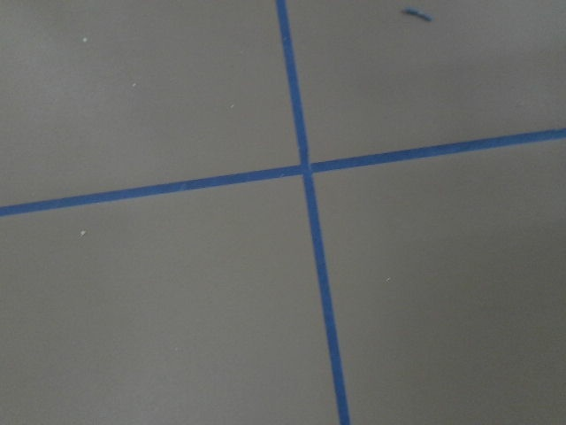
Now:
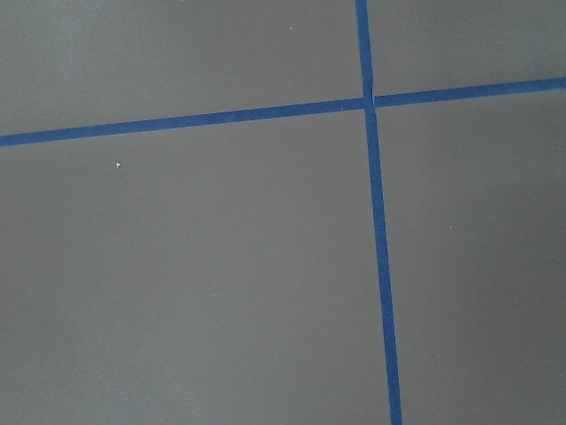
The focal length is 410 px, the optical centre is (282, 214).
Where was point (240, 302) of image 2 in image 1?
[196, 357]
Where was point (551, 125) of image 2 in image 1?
[473, 182]
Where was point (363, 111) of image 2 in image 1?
[301, 176]
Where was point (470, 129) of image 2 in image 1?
[398, 189]
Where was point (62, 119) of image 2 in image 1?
[32, 194]
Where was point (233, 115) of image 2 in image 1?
[185, 184]
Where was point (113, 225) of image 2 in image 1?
[79, 289]
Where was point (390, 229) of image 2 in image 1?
[331, 284]
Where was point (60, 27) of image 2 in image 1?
[29, 112]
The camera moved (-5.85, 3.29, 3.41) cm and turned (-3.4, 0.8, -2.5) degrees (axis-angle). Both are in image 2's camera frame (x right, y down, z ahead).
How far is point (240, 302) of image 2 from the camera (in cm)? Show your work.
Match in image 1: (196, 357)
Lens distortion: small
With the camera's turn undone = (196, 357) rotated by (3.4, -0.8, 2.5) degrees = (186, 327)
Shift in x = 186 - 240 = -54 px
Pixels from centre = 186 - 282 = -96 px
Depth = (focal length · move right - pixels from centre · move ahead) / shift = (410 · (-5.85) - (-96) · 3.41) / (-54) = (-2398.5 - (-327.36)) / (-54) = -2071.14 / (-54) = 38.4 cm
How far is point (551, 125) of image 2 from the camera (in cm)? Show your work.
Match in image 1: (473, 182)
Lens distortion: small
With the camera's turn undone = (473, 182) rotated by (3.4, -0.8, 2.5) degrees = (469, 166)
Shift in x = 469 - 551 = -82 px
Pixels from centre = 469 - 282 = 187 px
Depth = (focal length · move right - pixels from centre · move ahead) / shift = (410 · (-5.85) - 187 · 3.41) / (-82) = (-2398.5 - 637.67) / (-82) = -3036.17 / (-82) = 37.0 cm
